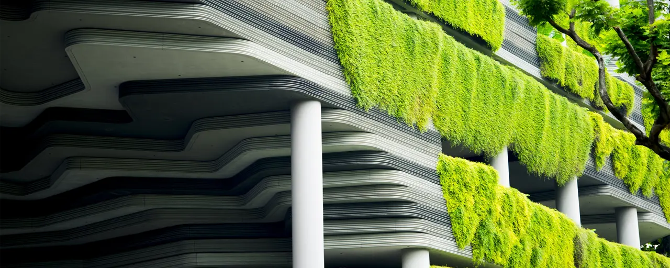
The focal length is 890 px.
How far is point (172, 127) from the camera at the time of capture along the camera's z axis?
72.3ft

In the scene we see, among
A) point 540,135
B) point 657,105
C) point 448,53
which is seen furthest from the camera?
point 540,135

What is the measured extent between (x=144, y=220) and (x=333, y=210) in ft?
20.1

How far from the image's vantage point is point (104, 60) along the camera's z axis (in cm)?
1792

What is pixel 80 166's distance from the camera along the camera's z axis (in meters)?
23.2

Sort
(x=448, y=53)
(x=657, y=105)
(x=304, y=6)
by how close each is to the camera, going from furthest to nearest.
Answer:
(x=448, y=53) > (x=304, y=6) > (x=657, y=105)

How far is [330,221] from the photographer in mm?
21234

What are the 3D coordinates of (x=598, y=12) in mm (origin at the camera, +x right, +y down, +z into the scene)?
(4428, -2036, 15000)

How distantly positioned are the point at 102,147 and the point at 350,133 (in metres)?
6.97

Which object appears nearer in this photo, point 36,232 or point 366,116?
point 366,116

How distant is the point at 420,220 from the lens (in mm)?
21078

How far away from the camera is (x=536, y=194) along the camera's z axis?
3316 centimetres

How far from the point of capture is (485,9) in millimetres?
26453

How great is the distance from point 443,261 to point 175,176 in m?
7.55

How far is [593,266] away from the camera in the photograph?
26.9 m

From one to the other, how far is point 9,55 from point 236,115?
5.21 meters

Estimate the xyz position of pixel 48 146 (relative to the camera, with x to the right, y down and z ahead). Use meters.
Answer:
(-7.38, 0.33, 22.98)

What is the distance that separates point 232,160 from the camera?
72.4 feet

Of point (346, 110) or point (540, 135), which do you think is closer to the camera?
point (346, 110)

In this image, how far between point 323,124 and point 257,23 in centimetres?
319

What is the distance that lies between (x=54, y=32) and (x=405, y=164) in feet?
27.6

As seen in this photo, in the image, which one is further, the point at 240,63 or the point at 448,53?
the point at 448,53

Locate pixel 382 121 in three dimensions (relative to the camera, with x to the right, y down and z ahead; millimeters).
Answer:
(1091, -283, 20562)
